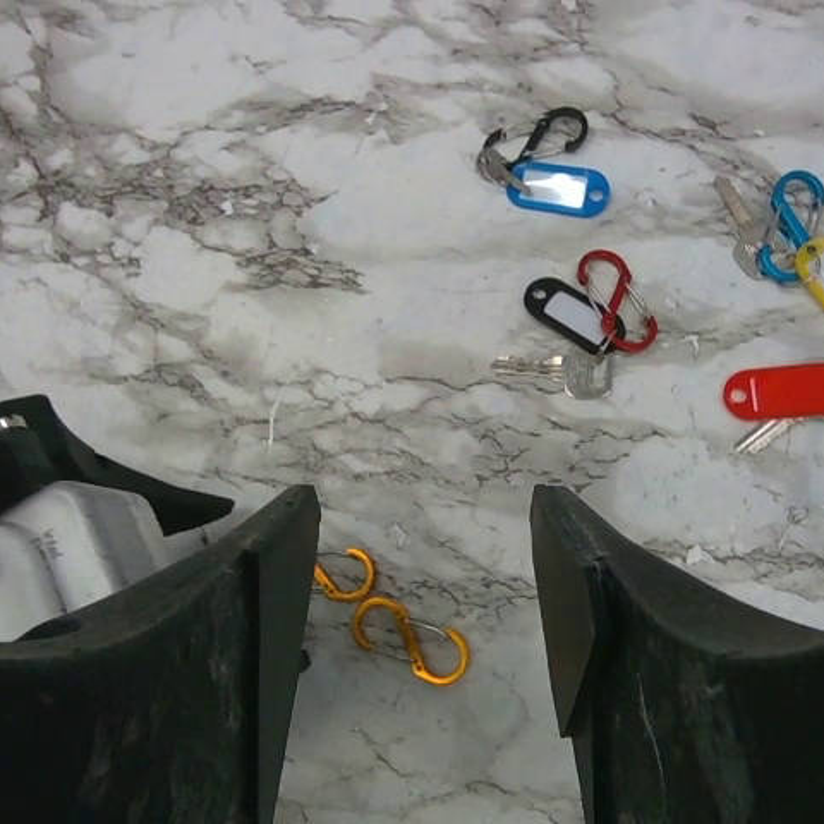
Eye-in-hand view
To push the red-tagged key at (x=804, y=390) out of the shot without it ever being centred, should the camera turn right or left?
left
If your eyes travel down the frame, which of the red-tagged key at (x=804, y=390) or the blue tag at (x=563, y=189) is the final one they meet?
the red-tagged key
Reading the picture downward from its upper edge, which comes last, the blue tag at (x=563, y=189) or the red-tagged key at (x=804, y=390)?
the red-tagged key
